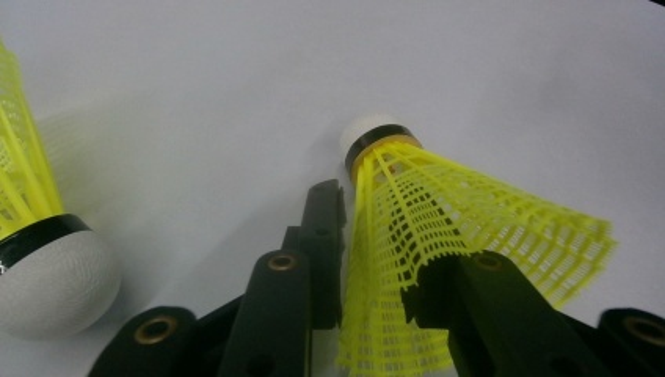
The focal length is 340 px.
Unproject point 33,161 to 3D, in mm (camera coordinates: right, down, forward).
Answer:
(-76, -7, 86)

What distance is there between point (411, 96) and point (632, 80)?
0.473ft

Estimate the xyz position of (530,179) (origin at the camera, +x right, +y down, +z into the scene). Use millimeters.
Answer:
(86, -4, 147)

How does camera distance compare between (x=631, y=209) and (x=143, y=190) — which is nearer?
(x=143, y=190)

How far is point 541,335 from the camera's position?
51 mm

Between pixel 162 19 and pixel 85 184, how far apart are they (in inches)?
3.85

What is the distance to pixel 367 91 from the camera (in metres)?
0.161

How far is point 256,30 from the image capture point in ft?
0.569

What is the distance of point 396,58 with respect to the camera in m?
0.178

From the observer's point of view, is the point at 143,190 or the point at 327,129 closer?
the point at 143,190

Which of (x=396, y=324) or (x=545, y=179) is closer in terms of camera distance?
(x=396, y=324)

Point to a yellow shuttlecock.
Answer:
(438, 236)

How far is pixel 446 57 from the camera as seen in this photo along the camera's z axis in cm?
18.6

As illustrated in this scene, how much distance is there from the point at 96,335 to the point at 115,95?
0.307 feet

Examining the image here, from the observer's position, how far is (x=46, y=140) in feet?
0.399

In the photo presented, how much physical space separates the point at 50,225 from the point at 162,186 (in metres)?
0.041

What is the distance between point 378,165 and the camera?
9.2cm

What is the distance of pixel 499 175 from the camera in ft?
0.478
